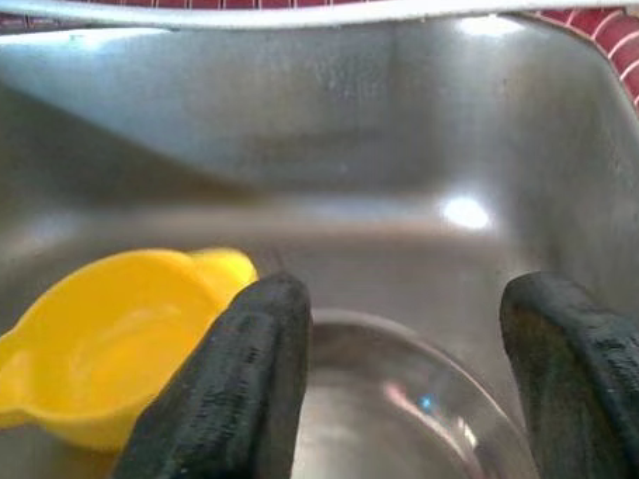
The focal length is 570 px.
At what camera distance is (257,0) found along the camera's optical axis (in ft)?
0.980

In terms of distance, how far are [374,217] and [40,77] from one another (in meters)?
0.208

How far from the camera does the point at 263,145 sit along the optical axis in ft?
1.122

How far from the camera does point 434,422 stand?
0.865ft

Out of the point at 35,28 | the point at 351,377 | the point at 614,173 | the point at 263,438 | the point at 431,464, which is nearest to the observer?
the point at 263,438

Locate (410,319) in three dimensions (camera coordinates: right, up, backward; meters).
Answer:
(0.052, -0.045, -0.315)

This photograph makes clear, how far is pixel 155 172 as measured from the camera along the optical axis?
0.364 metres

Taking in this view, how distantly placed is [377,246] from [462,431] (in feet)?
0.432

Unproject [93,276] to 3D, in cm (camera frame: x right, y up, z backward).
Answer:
(-11.9, -2.0, -30.6)

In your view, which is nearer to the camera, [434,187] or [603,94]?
[603,94]

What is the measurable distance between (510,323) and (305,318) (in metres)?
0.035

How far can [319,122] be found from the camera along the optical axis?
32.7cm

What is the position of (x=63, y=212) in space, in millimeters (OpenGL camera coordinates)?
(-166, 17, -379)

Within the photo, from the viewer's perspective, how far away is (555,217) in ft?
0.903

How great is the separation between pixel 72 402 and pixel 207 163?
156 millimetres

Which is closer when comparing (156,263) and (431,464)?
(431,464)

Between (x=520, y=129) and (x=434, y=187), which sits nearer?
(x=520, y=129)

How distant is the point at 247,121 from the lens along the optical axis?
0.332 m

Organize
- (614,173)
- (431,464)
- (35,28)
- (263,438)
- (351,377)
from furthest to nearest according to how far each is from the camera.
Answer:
1. (35,28)
2. (351,377)
3. (431,464)
4. (614,173)
5. (263,438)

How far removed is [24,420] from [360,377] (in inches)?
5.97

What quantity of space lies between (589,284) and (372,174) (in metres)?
0.151

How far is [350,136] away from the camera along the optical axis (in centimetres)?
33.1

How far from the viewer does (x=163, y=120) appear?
0.338 m
